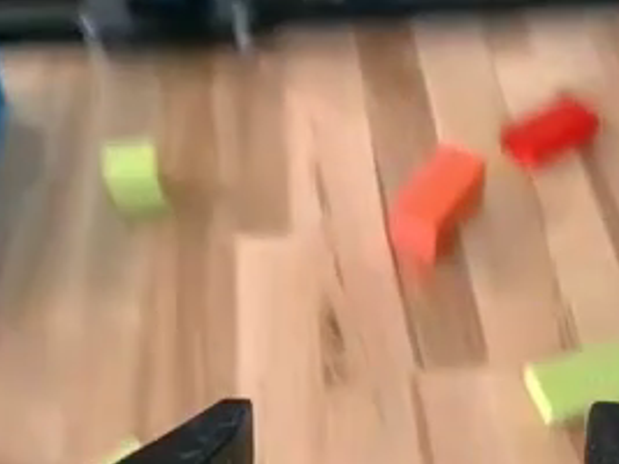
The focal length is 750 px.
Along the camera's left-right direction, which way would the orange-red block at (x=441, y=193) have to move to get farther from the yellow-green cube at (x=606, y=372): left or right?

left

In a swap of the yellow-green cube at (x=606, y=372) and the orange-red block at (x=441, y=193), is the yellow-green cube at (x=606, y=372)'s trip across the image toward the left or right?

left

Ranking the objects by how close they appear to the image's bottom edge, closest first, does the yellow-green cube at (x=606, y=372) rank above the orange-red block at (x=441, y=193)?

yes

